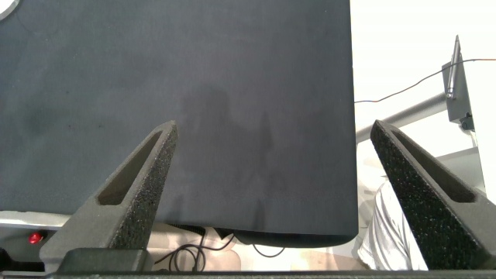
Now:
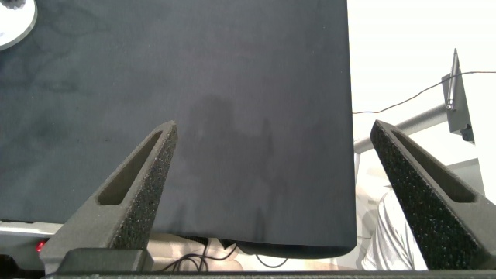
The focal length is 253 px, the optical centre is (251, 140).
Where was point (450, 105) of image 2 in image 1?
[450, 93]
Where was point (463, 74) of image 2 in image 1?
[464, 61]
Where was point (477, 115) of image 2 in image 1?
[478, 103]
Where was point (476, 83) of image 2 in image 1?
[477, 71]
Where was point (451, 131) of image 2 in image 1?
[450, 120]
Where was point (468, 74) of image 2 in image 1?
[469, 62]
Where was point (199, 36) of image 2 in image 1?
[196, 17]
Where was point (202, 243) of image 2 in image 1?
[199, 234]
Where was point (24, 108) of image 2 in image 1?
[9, 91]
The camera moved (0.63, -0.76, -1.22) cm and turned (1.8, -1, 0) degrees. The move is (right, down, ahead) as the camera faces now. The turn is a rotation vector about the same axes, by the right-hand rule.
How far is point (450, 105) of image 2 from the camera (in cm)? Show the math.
Match in image 1: (450, 93)
Lens distortion: small
Corrected for the turn = (450, 93) rotated by (-1.8, 1, 0) degrees = (456, 101)
Parallax in x = 456 - 450 = 6 px, too small to triangulate
Depth: about 62.2 cm
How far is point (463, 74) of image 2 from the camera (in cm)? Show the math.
Match in image 1: (464, 61)
Lens distortion: small
Corrected for the turn = (464, 61) rotated by (-1.8, 1, 0) degrees = (470, 69)
Parallax in x = 470 - 463 = 7 px, too small to triangulate
Depth: about 58.8 cm
